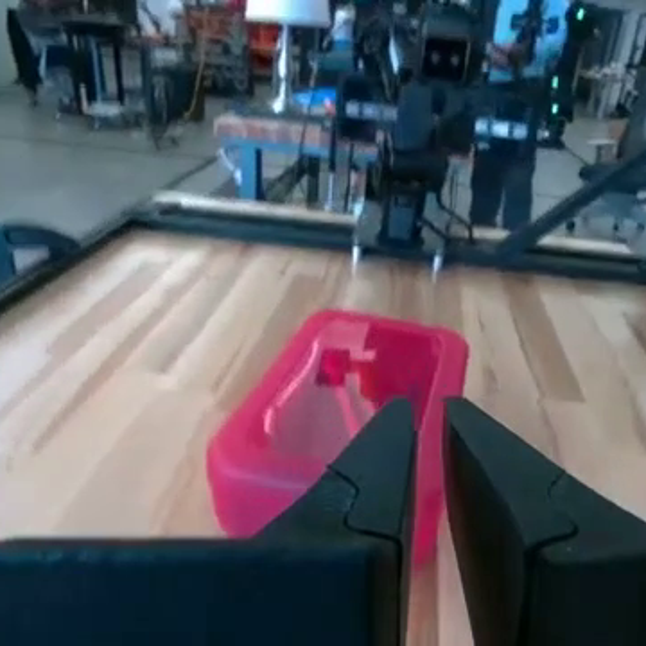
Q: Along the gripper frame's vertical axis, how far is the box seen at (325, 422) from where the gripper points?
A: 6.1 inches down
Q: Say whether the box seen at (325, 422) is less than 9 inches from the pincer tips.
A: nope
